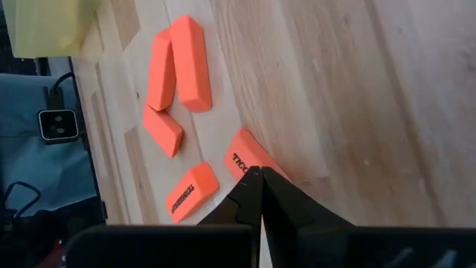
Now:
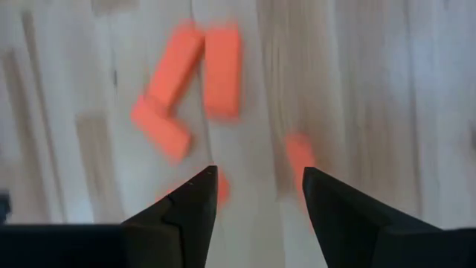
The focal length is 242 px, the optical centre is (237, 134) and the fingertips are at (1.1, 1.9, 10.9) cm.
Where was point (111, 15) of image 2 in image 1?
[130, 45]
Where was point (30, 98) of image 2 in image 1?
[105, 126]
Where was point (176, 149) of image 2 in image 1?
[169, 145]
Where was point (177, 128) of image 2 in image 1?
[168, 127]
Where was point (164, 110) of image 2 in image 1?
[159, 113]
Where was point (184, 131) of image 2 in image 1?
[173, 129]
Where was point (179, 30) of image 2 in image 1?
[156, 37]
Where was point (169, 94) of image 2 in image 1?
[160, 97]
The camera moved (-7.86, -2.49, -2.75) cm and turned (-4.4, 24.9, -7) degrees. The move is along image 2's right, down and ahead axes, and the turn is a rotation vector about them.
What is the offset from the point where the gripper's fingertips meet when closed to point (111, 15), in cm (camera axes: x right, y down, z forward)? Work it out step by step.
In image 1: (130, 45)
Lens distortion: small
Without the rotation = (130, 45) rotated by (4.4, -24.9, 7) degrees = (-27, -42)
Shift in x = -27 - 111 = -138 px
Pixels from centre = -27 - 237 = -264 px
Depth = (focal length * move right - pixels from centre * move ahead) / shift = (242 * (-7.86) - (-264) * (-2.75)) / (-138) = (-1902.12 - 726) / (-138) = -2628.12 / (-138) = 19.0 cm
Right of the camera ~ -10.0 cm
Down from the camera ~ -9.5 cm
Offset = (right, down, depth) - fingertips = (-10.0, -9.5, 19.0) - (1.1, 1.9, 10.9) = (-11.1, -11.4, 8.1) cm
Between the fingers? no
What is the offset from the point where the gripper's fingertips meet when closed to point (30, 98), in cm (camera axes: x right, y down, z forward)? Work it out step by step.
In image 1: (105, 126)
Lens distortion: small
Without the rotation = (105, 126) rotated by (4.4, -24.9, 7) degrees = (-88, 66)
Shift in x = -88 - 30 = -118 px
Pixels from centre = -88 - 237 = -325 px
Depth = (focal length * move right - pixels from centre * move ahead) / shift = (242 * (-7.86) - (-325) * (-2.75)) / (-118) = (-1902.12 - 893.75) / (-118) = -2795.87 / (-118) = 23.7 cm
Right of the camera ~ -20.6 cm
Down from the camera ~ -3.6 cm
Offset = (right, down, depth) - fingertips = (-20.6, -3.6, 23.7) - (1.1, 1.9, 10.9) = (-21.7, -5.5, 12.8) cm
Between the fingers? no
